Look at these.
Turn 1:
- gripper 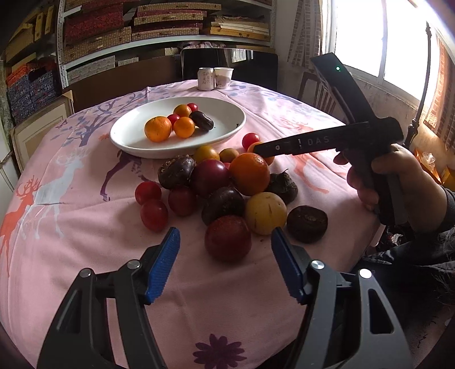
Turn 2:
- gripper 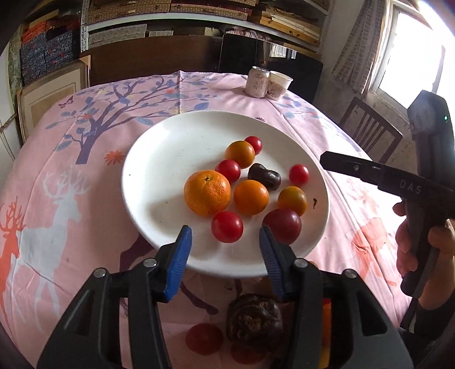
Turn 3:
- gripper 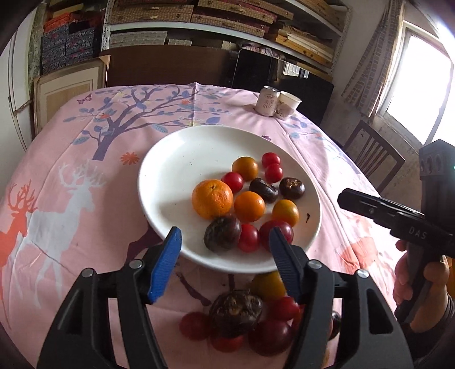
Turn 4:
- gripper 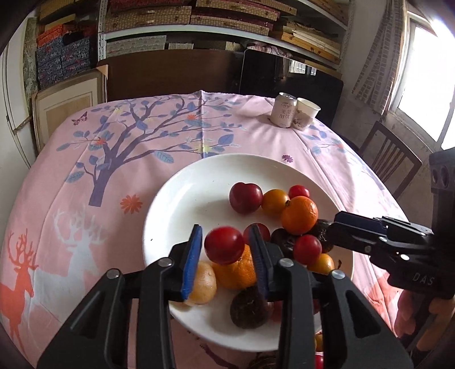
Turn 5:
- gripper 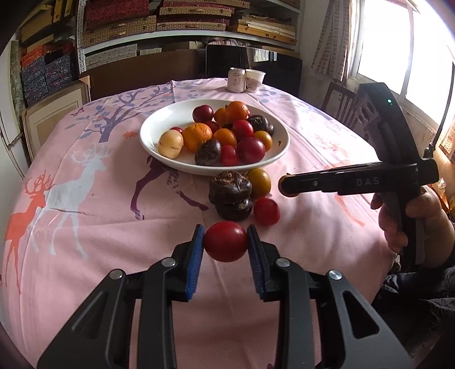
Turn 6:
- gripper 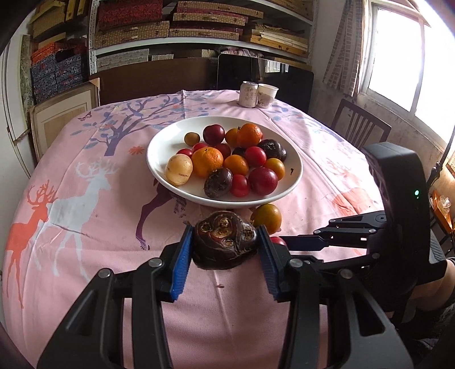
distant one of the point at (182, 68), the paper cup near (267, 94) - the point at (182, 68)
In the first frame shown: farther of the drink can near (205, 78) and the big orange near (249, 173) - the drink can
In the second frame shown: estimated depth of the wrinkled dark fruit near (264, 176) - 19.8cm
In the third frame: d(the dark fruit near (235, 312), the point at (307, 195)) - 20.8cm
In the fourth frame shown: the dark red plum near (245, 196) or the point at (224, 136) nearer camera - the dark red plum near (245, 196)
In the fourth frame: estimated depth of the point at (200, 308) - 13.5cm
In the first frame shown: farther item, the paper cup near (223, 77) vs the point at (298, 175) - the paper cup near (223, 77)
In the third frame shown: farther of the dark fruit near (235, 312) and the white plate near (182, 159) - the white plate
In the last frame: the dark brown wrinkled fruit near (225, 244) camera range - 10.0cm
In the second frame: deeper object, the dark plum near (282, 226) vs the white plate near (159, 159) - the white plate
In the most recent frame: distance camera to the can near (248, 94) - 54.1cm
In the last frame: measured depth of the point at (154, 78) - 98.3cm
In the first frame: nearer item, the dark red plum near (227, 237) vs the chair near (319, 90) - the dark red plum
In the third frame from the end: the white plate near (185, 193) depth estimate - 21.7cm
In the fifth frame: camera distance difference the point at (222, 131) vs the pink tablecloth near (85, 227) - 9.3cm
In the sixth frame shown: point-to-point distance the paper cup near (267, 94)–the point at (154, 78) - 88.9cm
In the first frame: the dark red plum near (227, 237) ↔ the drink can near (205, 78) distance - 61.5cm
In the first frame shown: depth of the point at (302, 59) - 114.9cm
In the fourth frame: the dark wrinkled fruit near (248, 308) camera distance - 12.0cm
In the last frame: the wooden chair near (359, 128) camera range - 74.0cm
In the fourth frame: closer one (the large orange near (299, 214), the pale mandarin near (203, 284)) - the pale mandarin
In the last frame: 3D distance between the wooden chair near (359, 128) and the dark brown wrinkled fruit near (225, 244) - 106.8cm
